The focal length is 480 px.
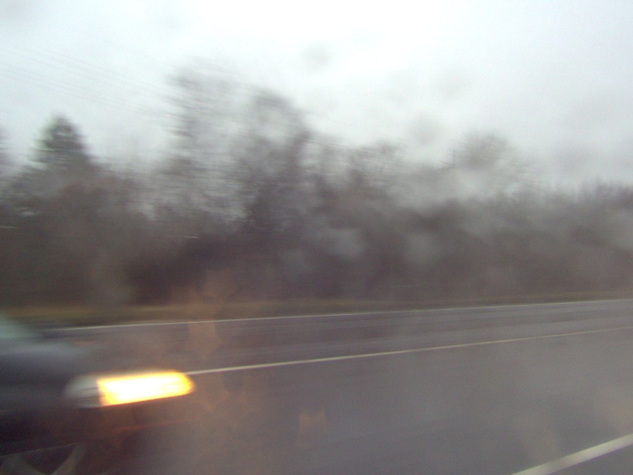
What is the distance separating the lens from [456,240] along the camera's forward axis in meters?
28.2

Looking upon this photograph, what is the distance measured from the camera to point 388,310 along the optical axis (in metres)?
12.6

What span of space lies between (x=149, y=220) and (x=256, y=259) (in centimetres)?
594

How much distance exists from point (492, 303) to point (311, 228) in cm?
808

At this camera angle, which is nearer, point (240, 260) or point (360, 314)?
point (360, 314)

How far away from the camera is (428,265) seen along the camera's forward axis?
28.0 meters

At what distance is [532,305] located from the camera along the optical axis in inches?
622

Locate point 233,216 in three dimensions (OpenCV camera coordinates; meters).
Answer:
(-3.86, -0.95, 21.95)

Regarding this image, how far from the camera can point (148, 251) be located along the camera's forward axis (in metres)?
19.0

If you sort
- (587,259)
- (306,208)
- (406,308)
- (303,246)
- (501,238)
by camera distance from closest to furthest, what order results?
(406,308) < (303,246) < (306,208) < (501,238) < (587,259)

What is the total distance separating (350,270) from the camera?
21096 millimetres

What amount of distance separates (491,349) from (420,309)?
529cm

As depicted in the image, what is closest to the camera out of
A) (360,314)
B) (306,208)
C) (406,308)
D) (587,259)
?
(360,314)

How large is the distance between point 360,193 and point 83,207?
11.1m

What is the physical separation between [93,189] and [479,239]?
20.6 m

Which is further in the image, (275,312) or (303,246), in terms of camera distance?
(303,246)

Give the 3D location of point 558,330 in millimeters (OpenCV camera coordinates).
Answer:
(4952, 1845, 10017)

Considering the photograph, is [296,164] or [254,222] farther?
[254,222]

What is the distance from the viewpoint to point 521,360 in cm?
719

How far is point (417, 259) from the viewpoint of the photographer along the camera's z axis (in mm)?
34205

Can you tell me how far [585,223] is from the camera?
37.7 m

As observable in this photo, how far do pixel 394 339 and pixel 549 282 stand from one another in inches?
1039

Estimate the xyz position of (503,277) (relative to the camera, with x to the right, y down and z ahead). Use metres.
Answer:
(10.00, 2.08, 26.07)
